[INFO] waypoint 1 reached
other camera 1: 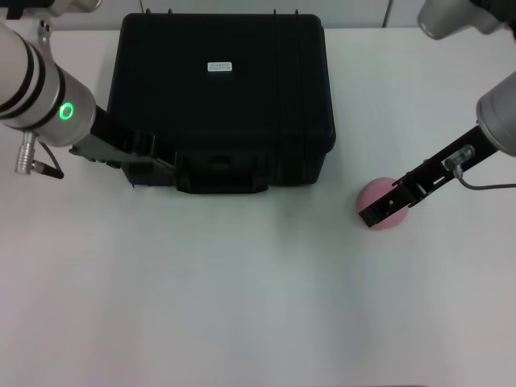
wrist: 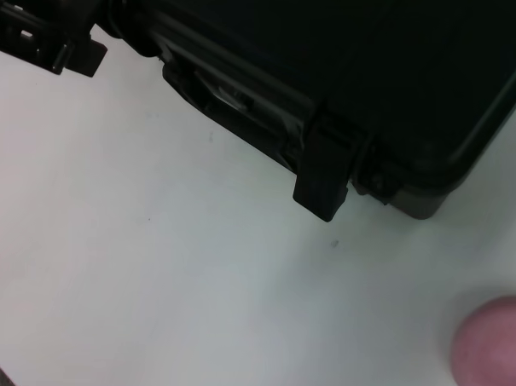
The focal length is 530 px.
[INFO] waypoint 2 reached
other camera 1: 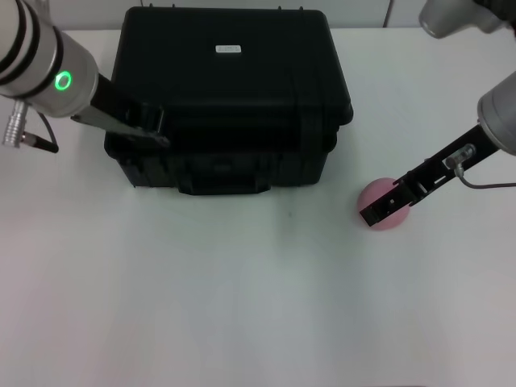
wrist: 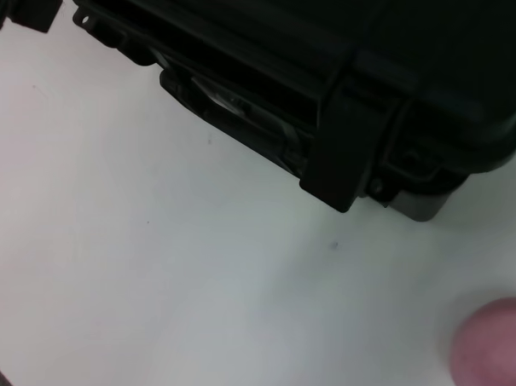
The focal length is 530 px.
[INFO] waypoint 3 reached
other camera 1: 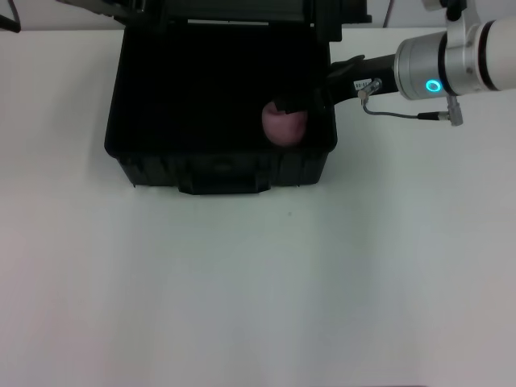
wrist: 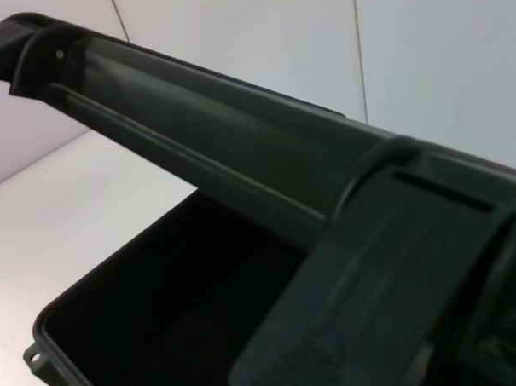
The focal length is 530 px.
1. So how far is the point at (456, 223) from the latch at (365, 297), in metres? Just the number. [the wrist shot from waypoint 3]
0.019
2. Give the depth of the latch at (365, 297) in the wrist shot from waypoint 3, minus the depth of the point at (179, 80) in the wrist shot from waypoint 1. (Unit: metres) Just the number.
-0.235
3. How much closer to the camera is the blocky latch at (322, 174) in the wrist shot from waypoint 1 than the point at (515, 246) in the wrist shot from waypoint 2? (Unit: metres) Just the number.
0.071
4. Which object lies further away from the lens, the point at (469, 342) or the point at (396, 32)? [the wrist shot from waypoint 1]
point at (469, 342)
